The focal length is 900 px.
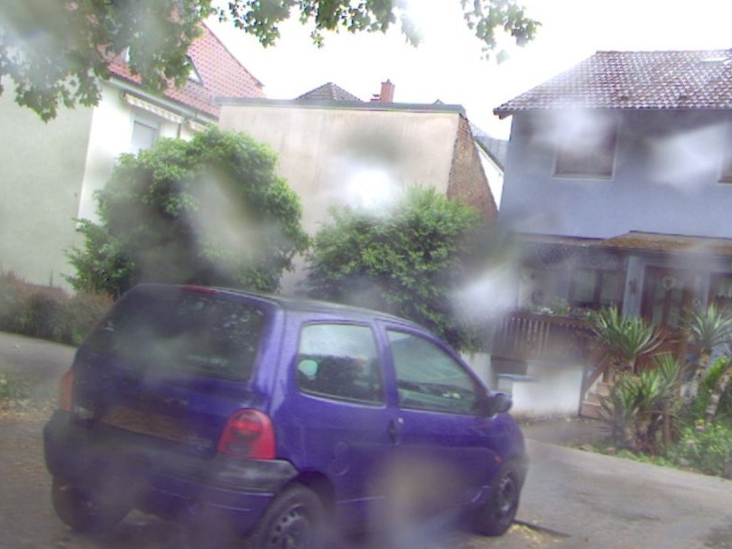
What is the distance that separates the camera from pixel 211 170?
1781cm

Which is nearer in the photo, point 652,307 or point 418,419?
point 418,419

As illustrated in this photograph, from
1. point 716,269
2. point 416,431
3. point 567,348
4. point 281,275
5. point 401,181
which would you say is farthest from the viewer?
point 401,181

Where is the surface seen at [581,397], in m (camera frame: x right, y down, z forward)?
(3.77, 2.06, 15.25)

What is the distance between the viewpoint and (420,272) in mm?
17343

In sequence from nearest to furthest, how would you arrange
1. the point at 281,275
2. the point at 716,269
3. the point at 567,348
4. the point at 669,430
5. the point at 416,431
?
the point at 416,431, the point at 669,430, the point at 716,269, the point at 567,348, the point at 281,275

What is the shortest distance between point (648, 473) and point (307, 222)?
14410 millimetres

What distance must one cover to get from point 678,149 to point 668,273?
2375 millimetres

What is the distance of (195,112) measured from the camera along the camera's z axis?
2982 centimetres

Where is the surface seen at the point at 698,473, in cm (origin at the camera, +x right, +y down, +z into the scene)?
(403, 231, 1042)

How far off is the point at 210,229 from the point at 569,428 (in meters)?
8.22

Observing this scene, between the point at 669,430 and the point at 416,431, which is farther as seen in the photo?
the point at 669,430

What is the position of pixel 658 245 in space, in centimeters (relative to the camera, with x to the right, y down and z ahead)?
(528, -51, 1570)

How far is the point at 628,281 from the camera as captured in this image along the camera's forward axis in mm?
19000

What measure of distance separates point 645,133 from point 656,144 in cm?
29

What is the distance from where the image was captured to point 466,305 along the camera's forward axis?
683 inches

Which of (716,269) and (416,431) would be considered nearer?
(416,431)

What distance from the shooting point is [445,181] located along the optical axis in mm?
21005

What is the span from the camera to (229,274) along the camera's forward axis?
18.6 meters

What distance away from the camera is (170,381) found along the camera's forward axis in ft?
14.8

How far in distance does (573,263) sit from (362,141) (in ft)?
20.1

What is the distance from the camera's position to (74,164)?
2710 cm

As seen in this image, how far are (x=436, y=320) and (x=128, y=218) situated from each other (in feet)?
23.0
